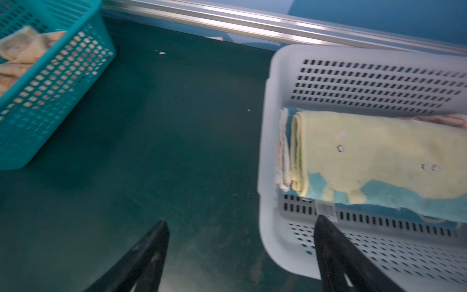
Sideways, where's the white basket near (x=422, y=260) compared to the fingertips? No need to be exact. right 216 millimeters
Report the depth value at the towel near (x=390, y=162). No need to be exact. ~228 millimeters
Is the towel near (x=390, y=162) sitting left or right of the fingertips? right
Camera distance of the white basket near (x=422, y=260)? No need to be exact. ~187 millimeters
